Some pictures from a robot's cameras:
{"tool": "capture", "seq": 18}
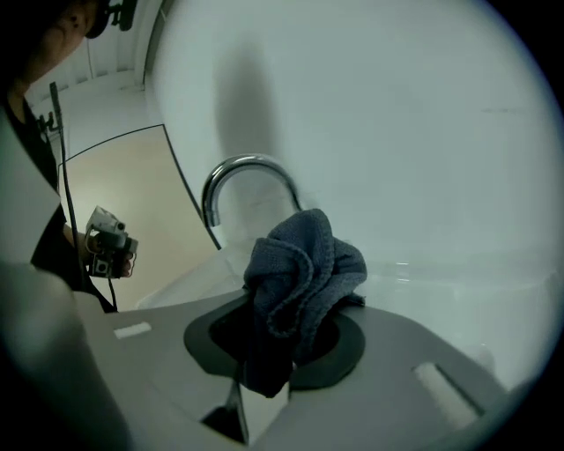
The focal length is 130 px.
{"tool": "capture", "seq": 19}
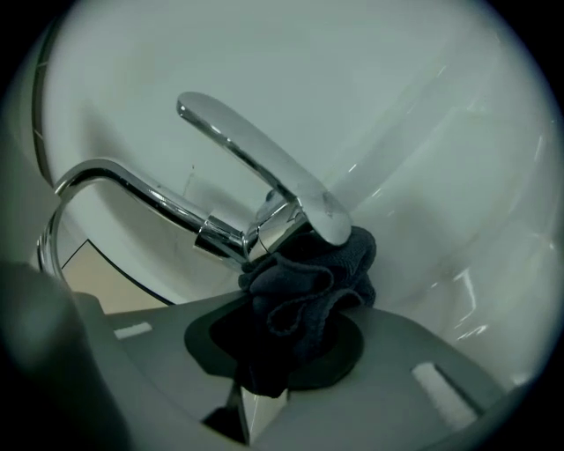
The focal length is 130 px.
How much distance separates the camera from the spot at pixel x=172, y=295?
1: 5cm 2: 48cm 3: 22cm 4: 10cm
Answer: 2
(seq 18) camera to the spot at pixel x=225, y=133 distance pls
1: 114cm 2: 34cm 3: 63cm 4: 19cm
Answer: 2
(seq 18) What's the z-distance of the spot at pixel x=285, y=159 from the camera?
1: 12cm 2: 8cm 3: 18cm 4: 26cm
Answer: 4
